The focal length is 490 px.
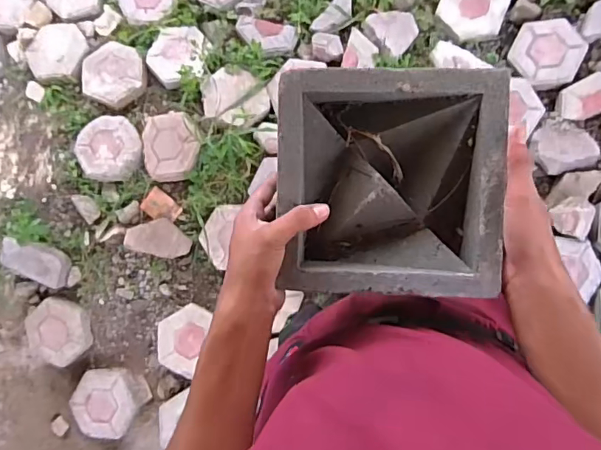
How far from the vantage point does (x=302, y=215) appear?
0.426 metres

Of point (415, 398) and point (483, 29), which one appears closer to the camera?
point (415, 398)

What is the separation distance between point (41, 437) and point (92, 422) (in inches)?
9.03

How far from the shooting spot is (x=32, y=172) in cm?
155.7

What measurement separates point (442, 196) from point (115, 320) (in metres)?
1.351

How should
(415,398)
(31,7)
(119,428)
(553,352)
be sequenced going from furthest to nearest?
(31,7) > (119,428) > (553,352) > (415,398)

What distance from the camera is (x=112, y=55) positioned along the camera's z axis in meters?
1.555

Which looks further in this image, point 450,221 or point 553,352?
point 450,221

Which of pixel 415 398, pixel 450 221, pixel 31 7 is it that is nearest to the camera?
pixel 415 398

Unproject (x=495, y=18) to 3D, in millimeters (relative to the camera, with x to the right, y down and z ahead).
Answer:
(592, -626, 1477)

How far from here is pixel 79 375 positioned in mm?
1568

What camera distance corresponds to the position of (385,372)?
13.99 inches

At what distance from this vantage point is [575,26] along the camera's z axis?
1443 millimetres

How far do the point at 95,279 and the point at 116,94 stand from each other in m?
0.590

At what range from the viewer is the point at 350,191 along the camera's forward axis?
463 millimetres

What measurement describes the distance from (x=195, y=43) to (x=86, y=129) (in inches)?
17.01

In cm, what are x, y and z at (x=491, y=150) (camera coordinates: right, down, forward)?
(16.4, -6.4, 42.0)

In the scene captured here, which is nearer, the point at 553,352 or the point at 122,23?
the point at 553,352

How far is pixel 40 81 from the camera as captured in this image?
1.591 meters

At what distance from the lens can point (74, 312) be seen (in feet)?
4.950

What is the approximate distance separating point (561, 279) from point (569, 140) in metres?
1.188

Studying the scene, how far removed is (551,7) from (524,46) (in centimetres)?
18.0

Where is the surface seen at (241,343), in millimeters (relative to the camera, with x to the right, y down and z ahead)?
(-51, 103, 425)
